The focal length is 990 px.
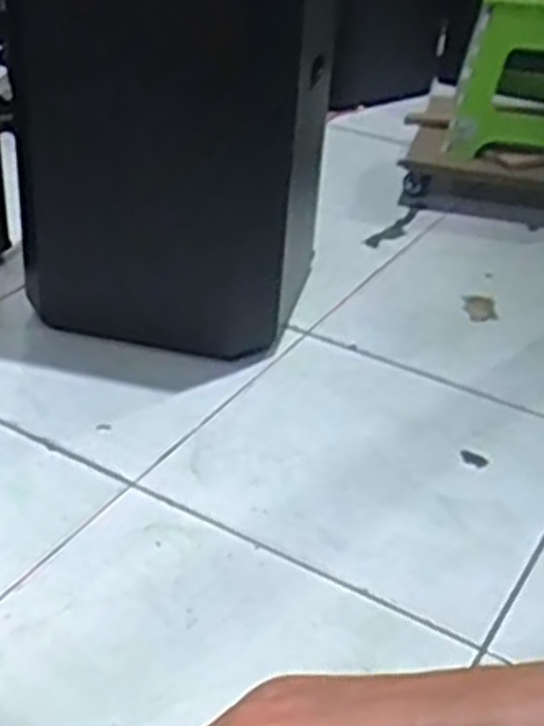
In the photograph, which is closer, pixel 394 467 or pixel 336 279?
pixel 394 467

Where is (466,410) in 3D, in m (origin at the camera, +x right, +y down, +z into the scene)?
(0.231, 0.057, 1.206)

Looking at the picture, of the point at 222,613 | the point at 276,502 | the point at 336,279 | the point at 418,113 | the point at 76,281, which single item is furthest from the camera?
the point at 418,113

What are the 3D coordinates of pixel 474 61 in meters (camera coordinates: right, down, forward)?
(0.318, -0.477, 1.605)

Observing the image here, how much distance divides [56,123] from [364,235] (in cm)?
62.9

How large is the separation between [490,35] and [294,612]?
3.412ft

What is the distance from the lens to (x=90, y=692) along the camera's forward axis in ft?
2.70

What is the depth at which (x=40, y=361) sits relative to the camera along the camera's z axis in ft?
4.01

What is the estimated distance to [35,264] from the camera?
48.59 inches

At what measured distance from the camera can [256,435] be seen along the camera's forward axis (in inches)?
44.99

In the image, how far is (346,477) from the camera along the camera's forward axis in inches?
42.91

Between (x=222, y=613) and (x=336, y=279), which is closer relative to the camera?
(x=222, y=613)

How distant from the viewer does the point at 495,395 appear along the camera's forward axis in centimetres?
123.4

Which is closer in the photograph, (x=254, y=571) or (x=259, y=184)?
(x=254, y=571)

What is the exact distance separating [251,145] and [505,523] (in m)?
0.49

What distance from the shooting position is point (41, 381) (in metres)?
1.18

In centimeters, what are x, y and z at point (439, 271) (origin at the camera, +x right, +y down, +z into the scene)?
(24.3, -13.3, 146.7)

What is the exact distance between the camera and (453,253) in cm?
153.1

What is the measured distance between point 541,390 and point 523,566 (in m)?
0.32

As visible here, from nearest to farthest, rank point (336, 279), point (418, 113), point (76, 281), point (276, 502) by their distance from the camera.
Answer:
point (276, 502) < point (76, 281) < point (336, 279) < point (418, 113)

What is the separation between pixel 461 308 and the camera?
1.40 metres

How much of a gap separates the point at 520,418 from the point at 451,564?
27.0 cm

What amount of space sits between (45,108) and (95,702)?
2.163 feet
